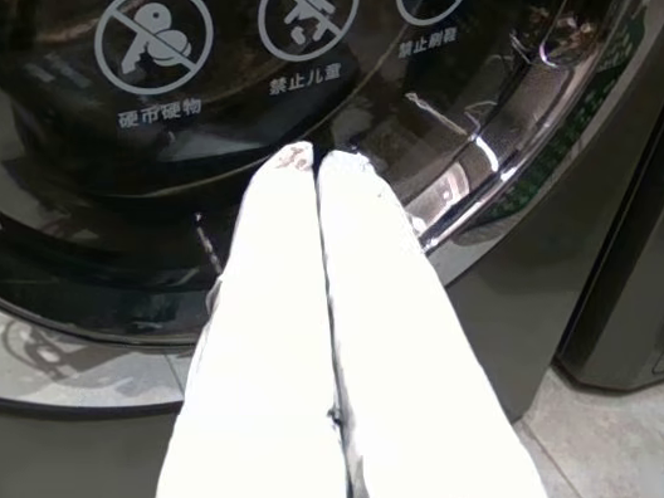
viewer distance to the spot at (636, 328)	87 cm.
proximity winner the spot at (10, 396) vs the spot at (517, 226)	The spot at (10, 396).
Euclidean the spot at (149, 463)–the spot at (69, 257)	21 cm.
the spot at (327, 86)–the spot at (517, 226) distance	25 cm.
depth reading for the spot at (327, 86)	42 cm.
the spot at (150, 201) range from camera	42 cm.
